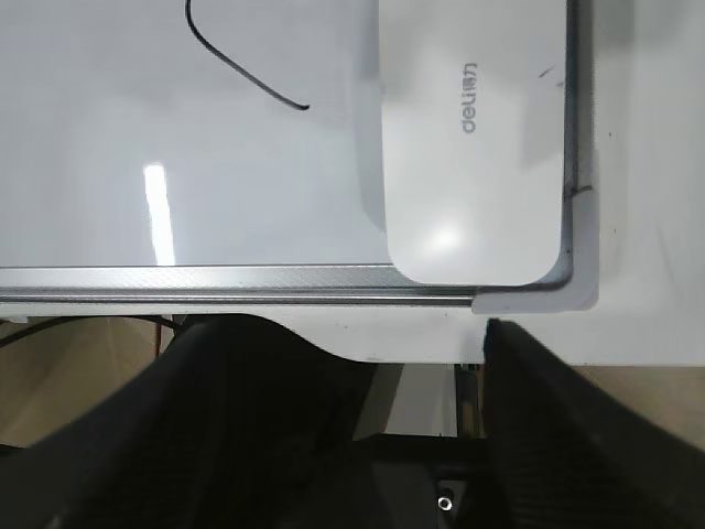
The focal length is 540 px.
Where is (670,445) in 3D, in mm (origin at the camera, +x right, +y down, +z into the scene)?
(43, 27, 74)

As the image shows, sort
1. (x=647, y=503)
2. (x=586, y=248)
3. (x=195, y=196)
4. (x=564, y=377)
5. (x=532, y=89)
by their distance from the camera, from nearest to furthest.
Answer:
(x=647, y=503)
(x=564, y=377)
(x=532, y=89)
(x=586, y=248)
(x=195, y=196)

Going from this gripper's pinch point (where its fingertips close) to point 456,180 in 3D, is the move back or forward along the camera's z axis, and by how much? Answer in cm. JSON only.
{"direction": "forward", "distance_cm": 6.6}

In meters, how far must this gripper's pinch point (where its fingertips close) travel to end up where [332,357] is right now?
0.146

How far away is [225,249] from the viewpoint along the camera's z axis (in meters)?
0.246

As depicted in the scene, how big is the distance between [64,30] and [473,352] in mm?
233

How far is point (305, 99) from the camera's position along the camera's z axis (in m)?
0.226

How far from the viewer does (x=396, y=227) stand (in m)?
0.197

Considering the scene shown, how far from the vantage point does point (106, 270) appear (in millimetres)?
261

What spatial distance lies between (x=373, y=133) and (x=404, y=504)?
17.5 centimetres

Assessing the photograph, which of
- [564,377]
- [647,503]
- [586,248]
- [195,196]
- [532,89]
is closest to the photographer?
[647,503]

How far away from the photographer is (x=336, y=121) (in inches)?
8.86

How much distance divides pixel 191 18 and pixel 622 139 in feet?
0.601

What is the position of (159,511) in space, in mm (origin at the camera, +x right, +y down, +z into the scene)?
(-32, 43, 88)

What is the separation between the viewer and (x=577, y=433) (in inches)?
3.07

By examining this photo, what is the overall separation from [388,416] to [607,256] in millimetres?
127

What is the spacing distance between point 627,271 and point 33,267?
10.80 inches

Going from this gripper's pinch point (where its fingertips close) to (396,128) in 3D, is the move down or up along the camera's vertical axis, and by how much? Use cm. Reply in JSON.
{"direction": "up", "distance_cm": 6.6}

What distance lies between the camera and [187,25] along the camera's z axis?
23.2 centimetres

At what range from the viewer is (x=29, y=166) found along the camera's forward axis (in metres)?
0.262

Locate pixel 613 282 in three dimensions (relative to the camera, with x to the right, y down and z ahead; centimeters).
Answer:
(10.5, 1.6, 22.2)

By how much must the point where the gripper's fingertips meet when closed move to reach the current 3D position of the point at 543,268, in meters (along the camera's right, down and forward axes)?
(0.067, -0.017, 0.069)

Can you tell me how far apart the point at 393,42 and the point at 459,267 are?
82mm

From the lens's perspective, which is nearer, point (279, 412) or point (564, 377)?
point (564, 377)

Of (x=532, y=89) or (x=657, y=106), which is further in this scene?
(x=657, y=106)

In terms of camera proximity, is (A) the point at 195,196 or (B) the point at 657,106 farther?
(A) the point at 195,196

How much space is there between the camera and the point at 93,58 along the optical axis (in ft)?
0.801
